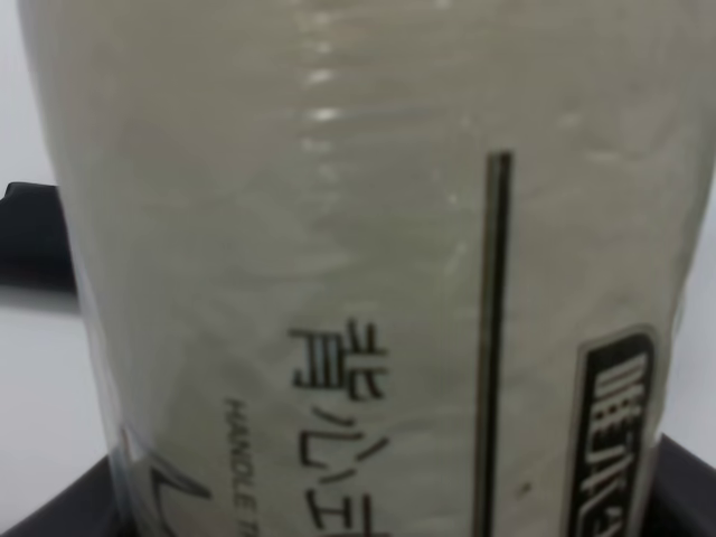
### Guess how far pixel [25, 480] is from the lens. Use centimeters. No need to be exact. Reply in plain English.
Seen from the camera, pixel [25, 480] lies at a depth of 38 centimeters.

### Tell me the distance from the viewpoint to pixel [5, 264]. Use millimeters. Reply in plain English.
Pixel [5, 264] lies at roughly 405 millimeters from the camera.

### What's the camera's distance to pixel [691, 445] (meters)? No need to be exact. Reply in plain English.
The depth of pixel [691, 445] is 0.34 meters.

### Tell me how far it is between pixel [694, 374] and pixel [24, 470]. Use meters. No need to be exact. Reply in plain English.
Pixel [694, 374] and pixel [24, 470] are 0.36 meters apart.

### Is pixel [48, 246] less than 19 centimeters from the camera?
no

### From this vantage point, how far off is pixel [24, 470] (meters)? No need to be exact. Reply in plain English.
Measured from the camera, pixel [24, 470] is 0.39 meters away.

